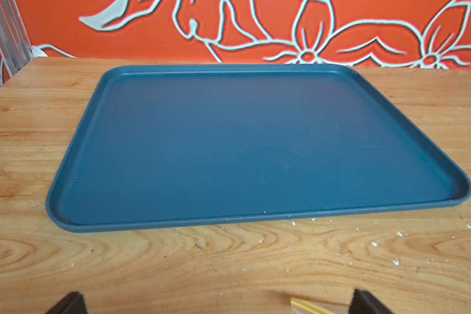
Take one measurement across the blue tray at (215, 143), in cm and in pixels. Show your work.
Actual size ≈ 38.8 cm
Edges: (66, 152), (418, 129)
Apparent size = sqrt((418 - 66)^2 + (152 - 129)^2) = 353 px
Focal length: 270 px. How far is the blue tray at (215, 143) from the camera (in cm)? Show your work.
Distance from the camera = focal length * actual size / apparent size = 270 * 38.8 / 353 = 29.7 cm
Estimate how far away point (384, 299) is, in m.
0.186
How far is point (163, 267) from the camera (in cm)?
19.8
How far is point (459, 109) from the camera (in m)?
0.377
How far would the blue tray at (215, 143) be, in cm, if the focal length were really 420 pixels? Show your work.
Distance from the camera = focal length * actual size / apparent size = 420 * 38.8 / 353 = 46.2 cm
